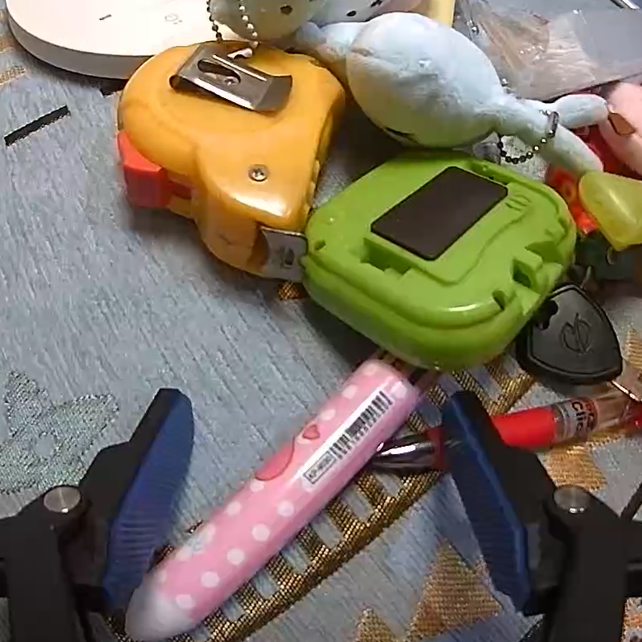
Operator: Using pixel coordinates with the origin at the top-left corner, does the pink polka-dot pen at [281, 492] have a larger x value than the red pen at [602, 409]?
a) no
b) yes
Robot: a
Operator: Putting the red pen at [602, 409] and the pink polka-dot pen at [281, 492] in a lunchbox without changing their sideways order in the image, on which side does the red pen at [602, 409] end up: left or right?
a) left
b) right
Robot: b
